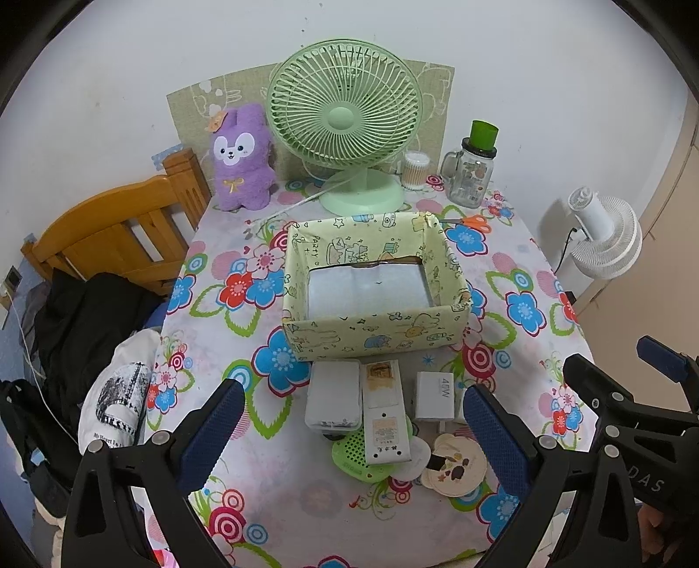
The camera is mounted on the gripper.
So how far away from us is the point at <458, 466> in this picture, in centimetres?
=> approximately 24.8 centimetres
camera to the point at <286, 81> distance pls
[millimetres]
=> approximately 248 millimetres
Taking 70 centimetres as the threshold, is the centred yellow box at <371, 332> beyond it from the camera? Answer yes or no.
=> no
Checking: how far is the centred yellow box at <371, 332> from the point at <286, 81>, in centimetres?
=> approximately 33.2 centimetres
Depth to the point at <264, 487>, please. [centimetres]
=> approximately 24.5 centimetres
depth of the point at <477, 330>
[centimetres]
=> approximately 35.4 centimetres
